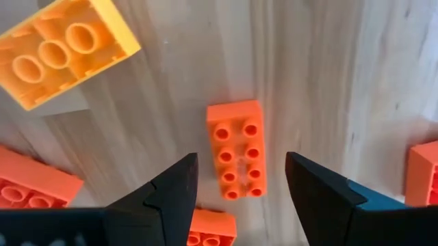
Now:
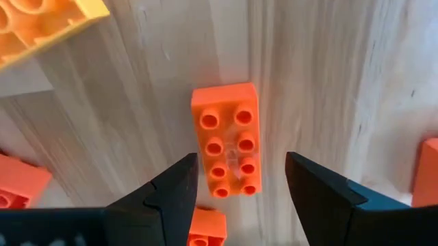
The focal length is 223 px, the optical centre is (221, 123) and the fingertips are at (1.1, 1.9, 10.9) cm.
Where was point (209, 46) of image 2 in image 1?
[220, 70]
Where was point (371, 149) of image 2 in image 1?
[364, 155]
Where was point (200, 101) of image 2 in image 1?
[214, 117]
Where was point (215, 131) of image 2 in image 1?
[226, 142]
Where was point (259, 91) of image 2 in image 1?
[263, 107]
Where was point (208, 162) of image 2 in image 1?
[220, 169]
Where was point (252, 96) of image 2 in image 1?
[258, 111]
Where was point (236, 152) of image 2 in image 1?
[244, 159]
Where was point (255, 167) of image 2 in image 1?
[261, 172]
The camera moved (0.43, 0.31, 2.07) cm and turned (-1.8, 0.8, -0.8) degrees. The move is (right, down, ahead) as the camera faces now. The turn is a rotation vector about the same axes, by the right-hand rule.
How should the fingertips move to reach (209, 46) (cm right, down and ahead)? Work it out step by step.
Match in image 1: (220, 70)
Lens distortion: small
Without the rotation = (220, 70) rotated by (1.8, -0.8, 0.8) degrees = (218, 63)
Shift in y = 63 − 46 = 17 px
Pixels from centre = 63 − 123 = -60 px
Depth = (focal length × move down − pixels from centre × move ahead) ÷ shift = (223 × 0.31 − (-60) × 2.07) ÷ 17 = (69.13 − (-124.2)) ÷ 17 = 193.33 ÷ 17 = 11.4 cm
Right of the camera = (x − centre x) × depth ÷ focal length = (209 − 221) × 11.4 ÷ 223 = -0.6 cm
Down from the camera = (y − centre y) × depth ÷ focal length = (46 − 123) × 11.4 ÷ 223 = -3.9 cm
From the fingertips = (right, down, depth) − fingertips = (-0.6, -3.9, 11.4) − (1.1, 1.9, 10.9) = (-1.7, -5.8, 0.5) cm
Would the fingertips close on that exact spot? no
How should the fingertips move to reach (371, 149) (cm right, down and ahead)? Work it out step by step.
Match in image 1: (364, 155)
Lens distortion: small
Without the rotation = (364, 155) rotated by (1.8, -0.8, 0.8) degrees = (359, 150)
Shift in x = 359 − 371 = -12 px
Pixels from centre = 359 − 221 = 138 px
Depth = (focal length × move right − pixels from centre × move ahead) ÷ shift = (223 × 0.43 − 138 × 2.07) ÷ (-12) = (95.89 − 285.66) ÷ (-12) = -189.77 ÷ (-12) = 15.8 cm
Right of the camera ≈ 10.8 cm
Down from the camera ≈ 1.8 cm
From the fingertips = (right, down, depth) − fingertips = (10.8, 1.8, 15.8) − (1.1, 1.9, 10.9) = (9.7, -0.1, 4.9) cm
Would the fingertips close on that exact spot? no
